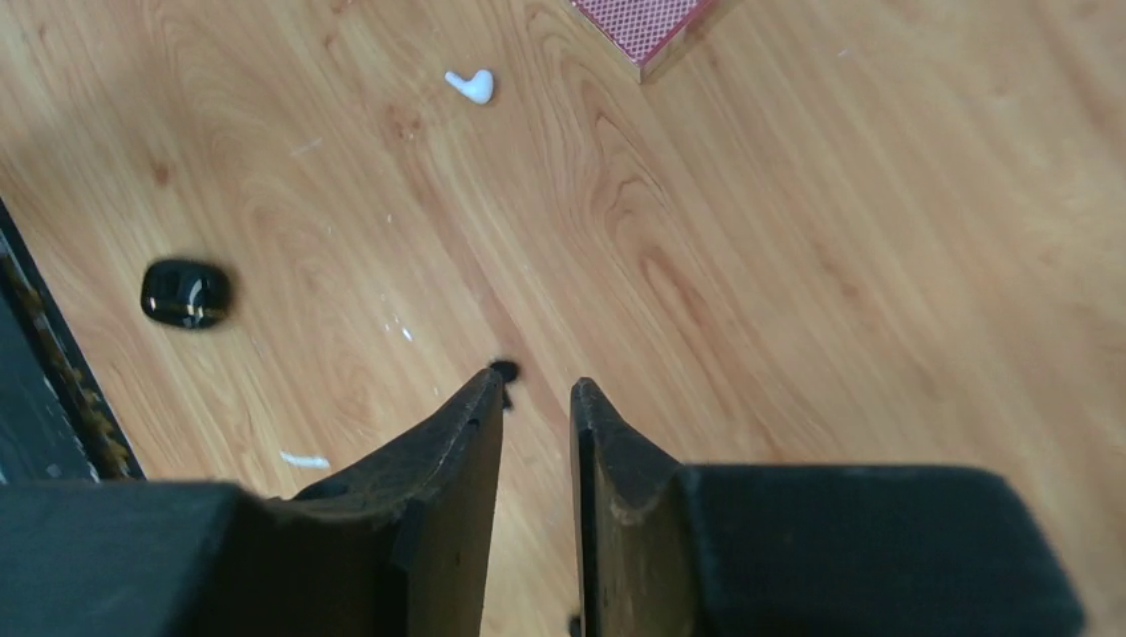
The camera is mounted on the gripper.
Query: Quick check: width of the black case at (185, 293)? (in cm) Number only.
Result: 5.3
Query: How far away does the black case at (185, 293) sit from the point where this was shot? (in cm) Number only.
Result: 34.4
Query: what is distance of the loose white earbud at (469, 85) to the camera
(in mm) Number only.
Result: 327
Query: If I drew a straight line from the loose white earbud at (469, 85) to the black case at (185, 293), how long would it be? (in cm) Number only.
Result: 21.3
